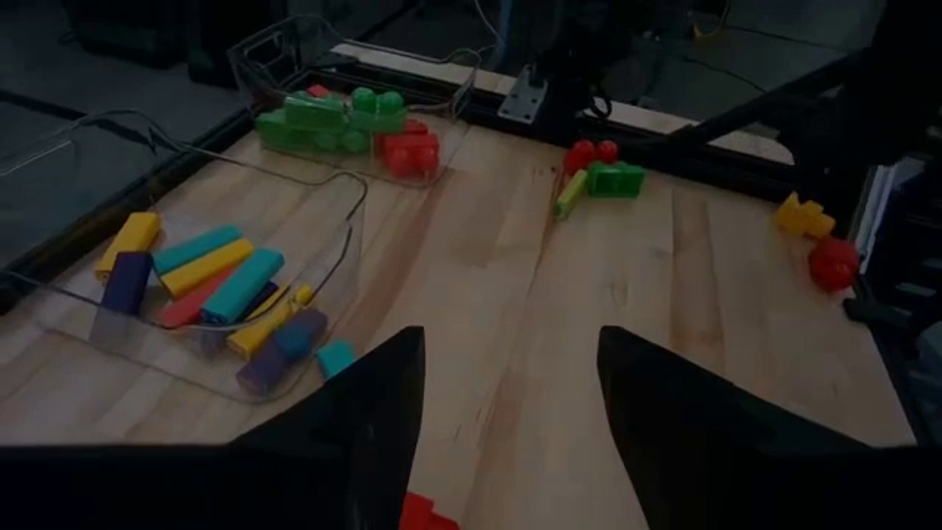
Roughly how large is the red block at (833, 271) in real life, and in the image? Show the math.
Actual size ≈ 5.9 cm
Endpoints: (833, 239), (833, 292)
Size in pixels = 292 − 239 = 53 px
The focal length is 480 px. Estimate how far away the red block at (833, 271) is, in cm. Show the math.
Distance = focal length × actual size / size in pixels = 480 × 5.9 / 53 = 53.4 cm
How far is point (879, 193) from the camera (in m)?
0.54
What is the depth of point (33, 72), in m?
2.26
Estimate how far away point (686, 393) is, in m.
0.07
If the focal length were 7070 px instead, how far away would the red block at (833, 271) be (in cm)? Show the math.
Distance = focal length × actual size / size in pixels = 7070 × 5.9 / 53 = 787.0 cm
